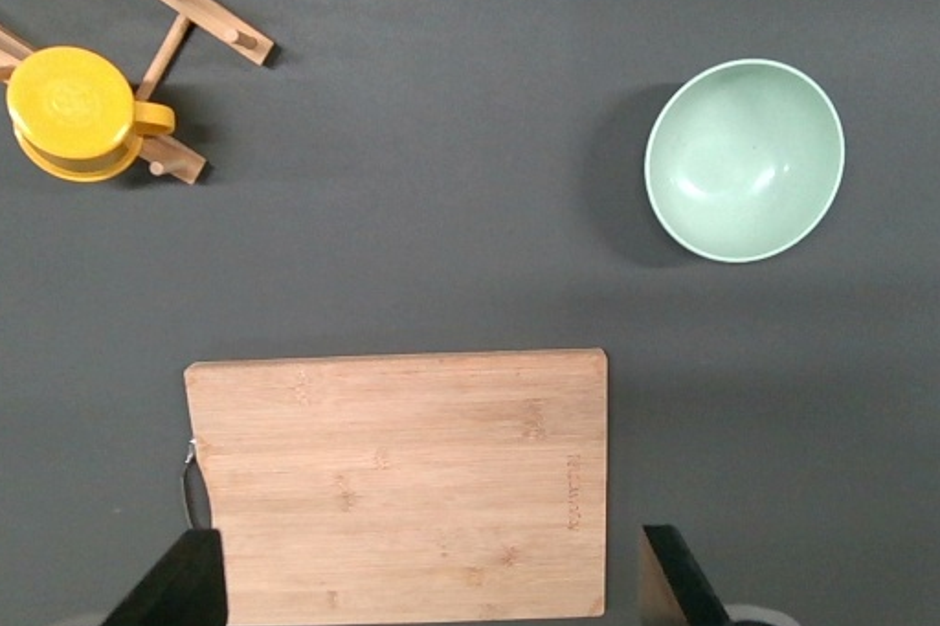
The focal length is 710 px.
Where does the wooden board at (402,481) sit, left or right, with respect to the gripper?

left

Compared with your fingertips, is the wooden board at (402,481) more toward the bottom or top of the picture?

top

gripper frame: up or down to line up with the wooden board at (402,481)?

down

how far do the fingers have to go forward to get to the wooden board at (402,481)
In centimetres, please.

40.6

